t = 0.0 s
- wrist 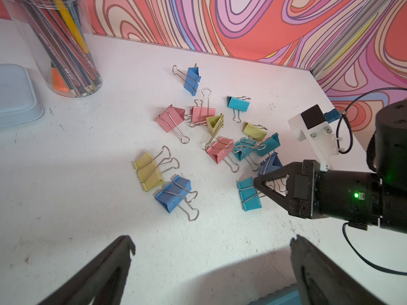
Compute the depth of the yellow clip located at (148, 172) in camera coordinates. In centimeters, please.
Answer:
27.2 centimetres
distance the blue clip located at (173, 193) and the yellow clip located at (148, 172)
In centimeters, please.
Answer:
5.2 centimetres
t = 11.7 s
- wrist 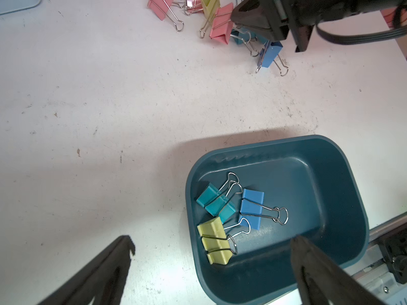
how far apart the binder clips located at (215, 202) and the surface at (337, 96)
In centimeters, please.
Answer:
34.7 centimetres
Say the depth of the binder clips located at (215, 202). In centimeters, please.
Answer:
24.4 centimetres
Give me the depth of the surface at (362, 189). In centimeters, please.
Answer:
31.5 centimetres
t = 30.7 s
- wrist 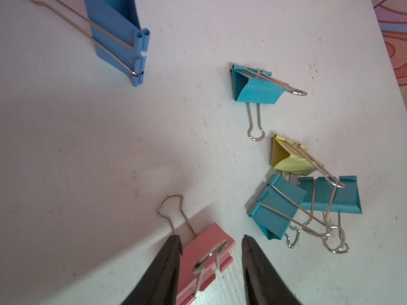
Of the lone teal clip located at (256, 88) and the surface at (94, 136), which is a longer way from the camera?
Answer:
the lone teal clip located at (256, 88)
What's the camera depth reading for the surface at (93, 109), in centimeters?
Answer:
11.7 centimetres
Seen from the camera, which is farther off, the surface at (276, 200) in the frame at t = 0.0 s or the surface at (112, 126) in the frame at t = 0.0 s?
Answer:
the surface at (112, 126) in the frame at t = 0.0 s
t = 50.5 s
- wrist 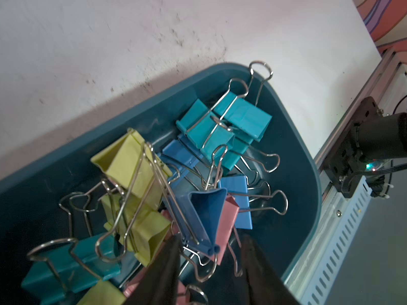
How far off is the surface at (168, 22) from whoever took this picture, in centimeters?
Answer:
19.3 centimetres
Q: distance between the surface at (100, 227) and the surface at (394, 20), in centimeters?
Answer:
66.9 centimetres
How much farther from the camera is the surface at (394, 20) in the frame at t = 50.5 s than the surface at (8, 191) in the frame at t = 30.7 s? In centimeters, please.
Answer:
27.5 centimetres
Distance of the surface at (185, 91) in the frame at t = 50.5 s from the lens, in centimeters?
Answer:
12.7 centimetres
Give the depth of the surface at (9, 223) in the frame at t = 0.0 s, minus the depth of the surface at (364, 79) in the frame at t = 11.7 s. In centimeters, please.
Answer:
-17.7 centimetres
